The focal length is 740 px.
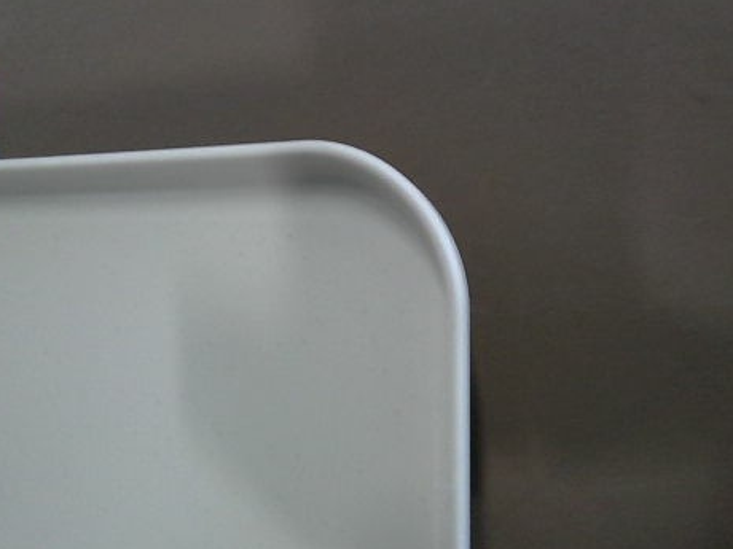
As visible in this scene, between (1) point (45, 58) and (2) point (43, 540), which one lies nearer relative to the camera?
(2) point (43, 540)

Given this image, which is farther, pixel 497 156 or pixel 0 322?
pixel 0 322

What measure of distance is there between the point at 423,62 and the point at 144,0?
96 millimetres

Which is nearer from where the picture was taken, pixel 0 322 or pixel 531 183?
pixel 531 183

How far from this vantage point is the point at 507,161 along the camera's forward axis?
0.627ft

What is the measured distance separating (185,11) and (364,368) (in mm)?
123

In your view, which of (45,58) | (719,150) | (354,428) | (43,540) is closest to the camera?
(719,150)

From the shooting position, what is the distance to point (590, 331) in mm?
189

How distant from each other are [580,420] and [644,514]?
1.12 inches

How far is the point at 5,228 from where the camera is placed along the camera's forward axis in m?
0.224

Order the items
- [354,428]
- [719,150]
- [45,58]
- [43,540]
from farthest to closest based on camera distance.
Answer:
[45,58] > [43,540] > [354,428] > [719,150]

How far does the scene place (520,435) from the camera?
200 millimetres

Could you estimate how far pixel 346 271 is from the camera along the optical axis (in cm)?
19.2

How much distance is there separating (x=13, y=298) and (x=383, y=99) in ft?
0.406

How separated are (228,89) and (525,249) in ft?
0.333

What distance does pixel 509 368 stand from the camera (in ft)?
0.652

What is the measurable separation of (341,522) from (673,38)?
0.474 ft

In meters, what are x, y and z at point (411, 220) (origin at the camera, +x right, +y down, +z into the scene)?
(0.012, -0.014, 0.188)

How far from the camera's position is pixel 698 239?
17.5 cm

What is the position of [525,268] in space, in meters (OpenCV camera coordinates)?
(0.042, -0.002, 0.193)

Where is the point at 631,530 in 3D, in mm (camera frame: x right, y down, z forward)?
(69, 67, 192)

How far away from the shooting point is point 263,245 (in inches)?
7.83

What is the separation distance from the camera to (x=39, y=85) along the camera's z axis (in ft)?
0.831
